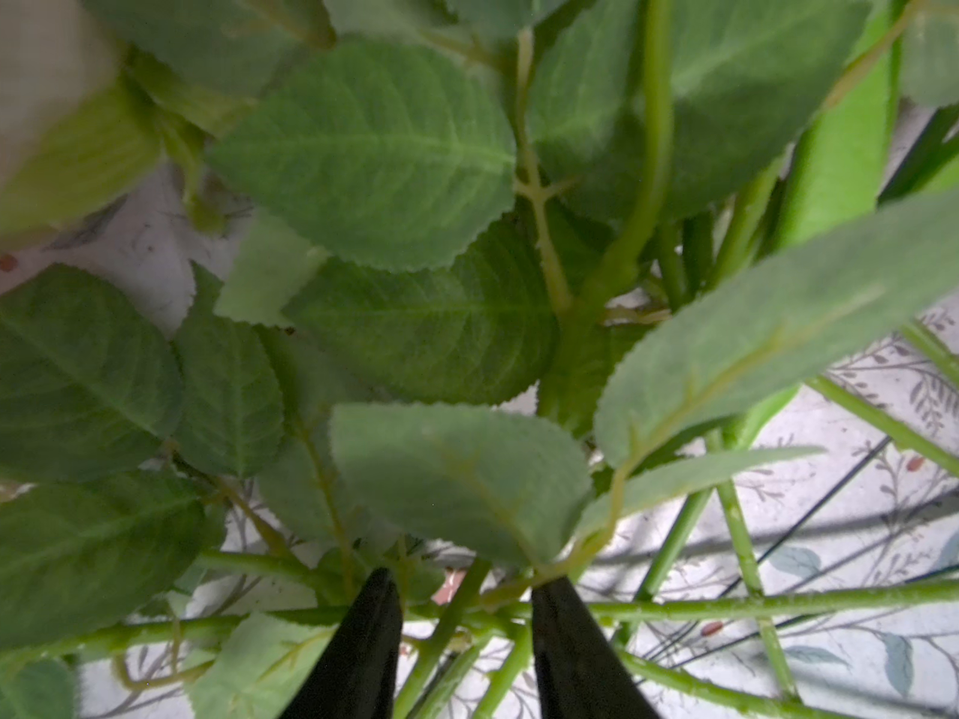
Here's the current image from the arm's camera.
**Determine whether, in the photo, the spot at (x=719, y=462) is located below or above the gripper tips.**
Above

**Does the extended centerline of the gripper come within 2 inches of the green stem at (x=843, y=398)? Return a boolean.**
False

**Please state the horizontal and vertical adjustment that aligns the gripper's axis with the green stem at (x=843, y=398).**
4.6 inches to the right and 0.9 inches up

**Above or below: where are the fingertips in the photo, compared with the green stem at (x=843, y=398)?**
Below

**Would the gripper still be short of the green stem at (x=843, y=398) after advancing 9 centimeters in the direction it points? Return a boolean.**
False

